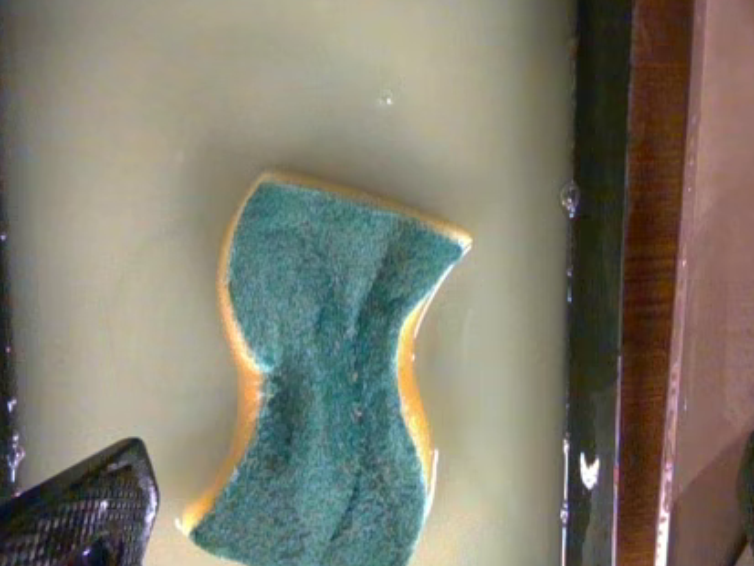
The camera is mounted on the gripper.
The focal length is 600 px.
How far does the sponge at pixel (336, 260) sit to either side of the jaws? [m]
0.034 m to the left.

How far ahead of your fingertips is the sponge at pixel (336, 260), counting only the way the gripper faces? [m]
0.087 m.

